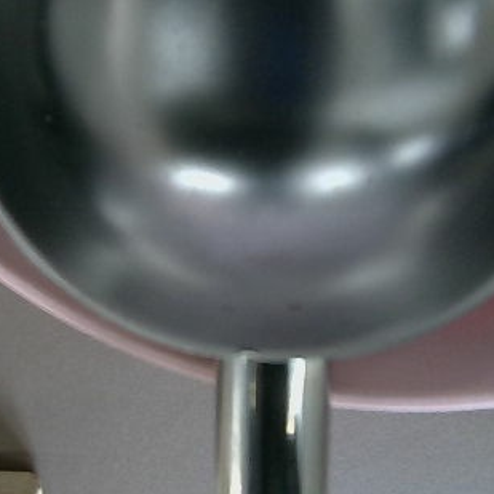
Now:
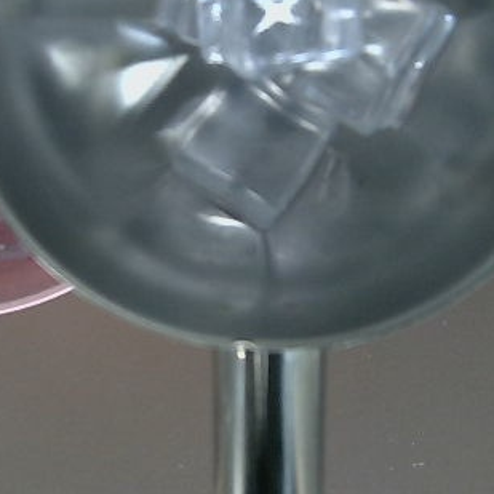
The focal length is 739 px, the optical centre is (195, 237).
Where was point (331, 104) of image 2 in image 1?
out of view
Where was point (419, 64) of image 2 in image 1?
out of view
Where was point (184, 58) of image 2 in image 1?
out of view
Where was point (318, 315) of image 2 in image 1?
on the gripper
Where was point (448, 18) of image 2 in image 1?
out of view
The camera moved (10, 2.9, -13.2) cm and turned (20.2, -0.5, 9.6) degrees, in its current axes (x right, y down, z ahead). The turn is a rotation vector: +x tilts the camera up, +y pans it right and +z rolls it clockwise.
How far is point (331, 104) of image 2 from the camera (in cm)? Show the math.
Same point in image 1: out of view, so can't triangulate
Depth ≈ 12.4 cm
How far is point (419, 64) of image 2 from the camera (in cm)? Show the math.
Same point in image 1: out of view, so can't triangulate
Depth ≈ 12.3 cm
